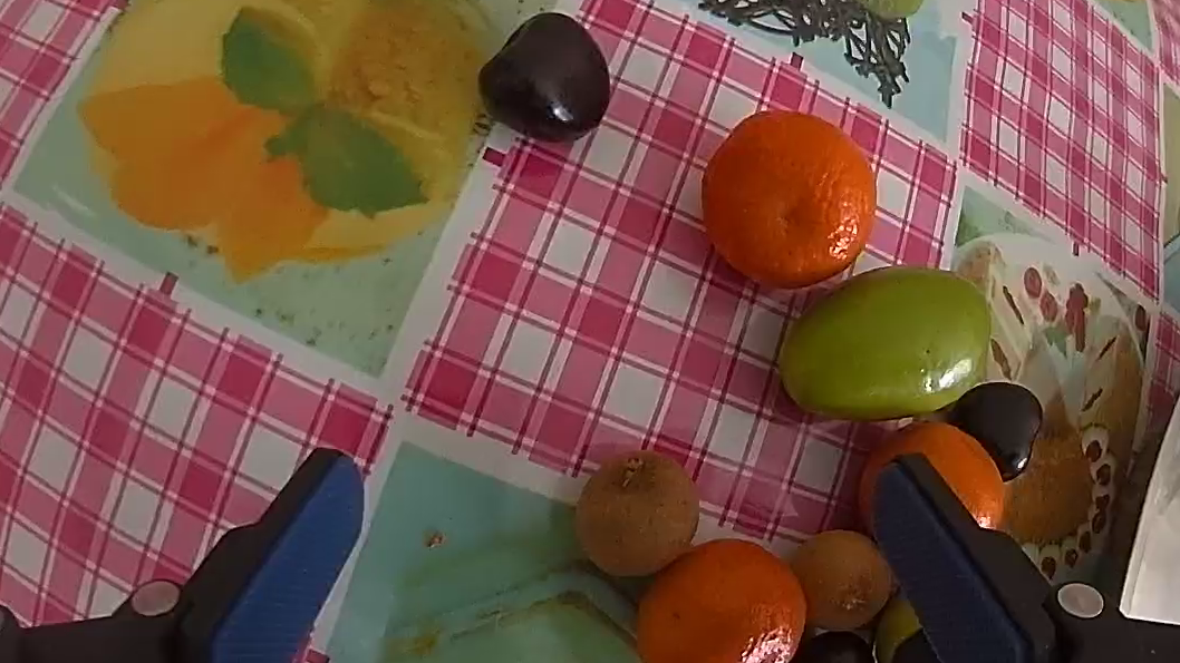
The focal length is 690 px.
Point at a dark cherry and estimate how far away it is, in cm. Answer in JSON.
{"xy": [543, 83], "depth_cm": 14.7}
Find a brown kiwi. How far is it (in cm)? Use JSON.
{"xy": [636, 506], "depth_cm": 12.9}
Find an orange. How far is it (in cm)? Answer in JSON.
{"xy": [784, 188], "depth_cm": 14.2}
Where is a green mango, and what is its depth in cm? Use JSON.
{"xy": [890, 344], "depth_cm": 14.2}
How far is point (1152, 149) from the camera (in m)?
0.235
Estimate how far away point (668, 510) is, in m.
0.130
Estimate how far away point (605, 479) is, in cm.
13.5
